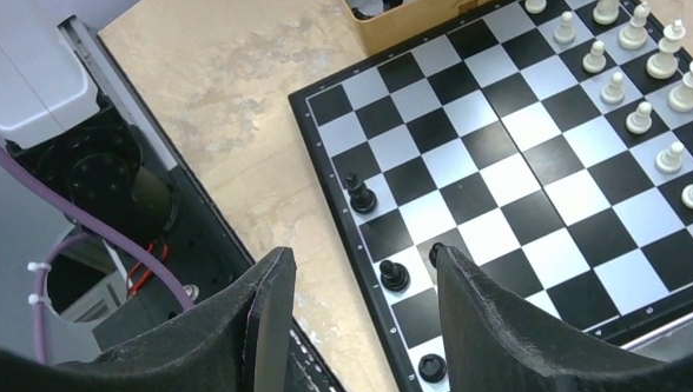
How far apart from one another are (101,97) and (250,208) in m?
0.15

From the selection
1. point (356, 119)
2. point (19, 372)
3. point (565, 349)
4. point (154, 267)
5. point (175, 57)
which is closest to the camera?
point (19, 372)

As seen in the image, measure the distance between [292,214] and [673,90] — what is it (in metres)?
0.29

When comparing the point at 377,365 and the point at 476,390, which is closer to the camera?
the point at 476,390

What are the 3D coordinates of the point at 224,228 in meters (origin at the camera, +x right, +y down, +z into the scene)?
(-0.097, 0.027, 0.415)

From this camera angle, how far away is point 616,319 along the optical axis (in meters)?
0.30

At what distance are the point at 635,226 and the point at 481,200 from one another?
99mm

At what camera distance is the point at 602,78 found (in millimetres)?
365

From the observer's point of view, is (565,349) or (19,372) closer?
(19,372)

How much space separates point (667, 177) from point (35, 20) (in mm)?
376

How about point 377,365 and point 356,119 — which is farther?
point 356,119

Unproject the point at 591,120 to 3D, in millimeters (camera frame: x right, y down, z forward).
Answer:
(173, -53, 354)

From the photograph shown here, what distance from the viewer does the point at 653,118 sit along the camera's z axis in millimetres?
342

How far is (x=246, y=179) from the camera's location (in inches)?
17.07

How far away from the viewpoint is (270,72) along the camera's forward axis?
1.565ft

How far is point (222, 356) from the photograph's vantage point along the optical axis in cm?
7.8

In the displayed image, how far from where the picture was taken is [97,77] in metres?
0.53

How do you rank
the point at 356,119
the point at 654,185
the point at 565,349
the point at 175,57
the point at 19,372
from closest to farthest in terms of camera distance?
the point at 19,372
the point at 565,349
the point at 654,185
the point at 356,119
the point at 175,57

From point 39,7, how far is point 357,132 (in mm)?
219

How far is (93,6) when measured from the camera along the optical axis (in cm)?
58.6

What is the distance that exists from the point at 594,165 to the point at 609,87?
0.06m

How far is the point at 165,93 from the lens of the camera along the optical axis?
502mm

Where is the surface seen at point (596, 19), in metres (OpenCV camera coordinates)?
(0.192, -0.135, 0.383)
